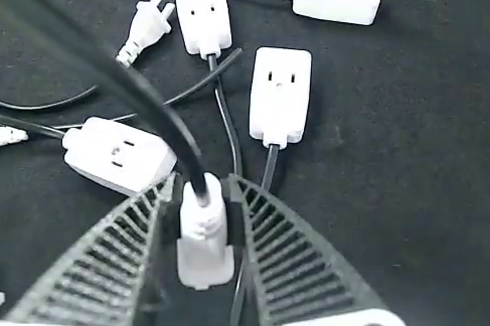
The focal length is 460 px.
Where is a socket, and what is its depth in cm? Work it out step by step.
Position in the image: (280, 91)
Edges: (249, 96), (309, 100)
Size in pixels = sqrt((309 - 249)**2 + (100 - 96)**2) = 60 px
True size ~ 3.1 cm
Distance = focal length * true size / size in pixels = 460 * 3.1 / 60 = 23.8 cm
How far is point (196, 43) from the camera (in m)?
0.266
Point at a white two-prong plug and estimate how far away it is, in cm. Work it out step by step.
Position in the image: (200, 236)
Edges: (180, 234), (226, 229)
Size in pixels = sqrt((226 - 180)**2 + (234 - 229)**2) = 46 px
True size ~ 1.2 cm
Distance = focal length * true size / size in pixels = 460 * 1.2 / 46 = 12.0 cm
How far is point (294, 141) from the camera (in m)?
0.232
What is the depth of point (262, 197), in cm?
11.8
